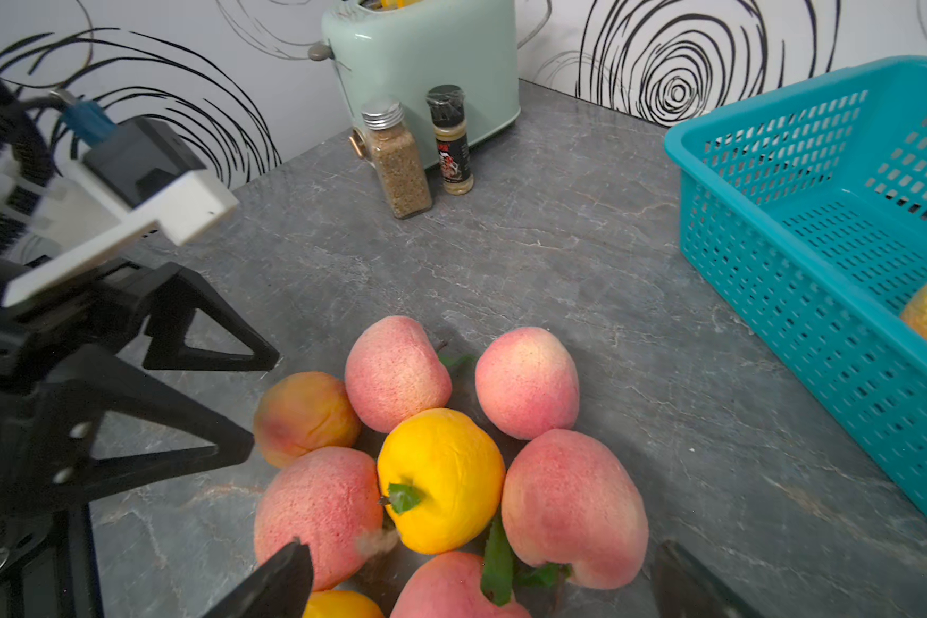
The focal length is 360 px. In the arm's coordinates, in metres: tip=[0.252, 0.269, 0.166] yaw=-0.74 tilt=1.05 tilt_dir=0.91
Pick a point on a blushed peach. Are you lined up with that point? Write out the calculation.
Blushed peach: pixel (526, 373)
Spot straight below the gripper: (512, 544)
Offset right in the picture: about 0.013 m
Offset up in the picture: about 0.088 m
Picture right, in the arm's axes = (cos(yaw), sin(yaw)) = (cos(-0.74), sin(-0.74)) = (0.738, -0.674)
Picture up, in the arm's axes = (-sin(yaw), cos(yaw)) = (0.674, 0.738)
Move = offset right * picture right + offset up * picture up = 0.013 * (0.738, -0.674) + 0.088 * (0.674, 0.738) = (0.069, 0.056) m
Goal = tip + move = (0.252, 0.269) + (0.069, 0.056) = (0.321, 0.325) m
Distance to move = sqrt(0.069^2 + 0.056^2) = 0.089 m
Lined up (within 0.02 m)? 0.089 >= 0.02, so no
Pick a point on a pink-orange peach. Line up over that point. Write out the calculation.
Pink-orange peach: pixel (575, 519)
Spot straight below the gripper: (512, 544)
Offset right in the picture: about 0.032 m
Offset up in the picture: about 0.009 m
Picture right, in the arm's axes = (cos(yaw), sin(yaw)) = (cos(-0.74), sin(-0.74)) = (0.738, -0.674)
Picture up, in the arm's axes = (-sin(yaw), cos(yaw)) = (0.674, 0.738)
Move = offset right * picture right + offset up * picture up = 0.032 * (0.738, -0.674) + 0.009 * (0.674, 0.738) = (0.030, -0.015) m
Goal = tip + move = (0.252, 0.269) + (0.030, -0.015) = (0.282, 0.254) m
Distance to move = sqrt(0.030^2 + (-0.015)^2) = 0.034 m
Lined up to begin with (within 0.02 m)? 0.034 >= 0.02, so no
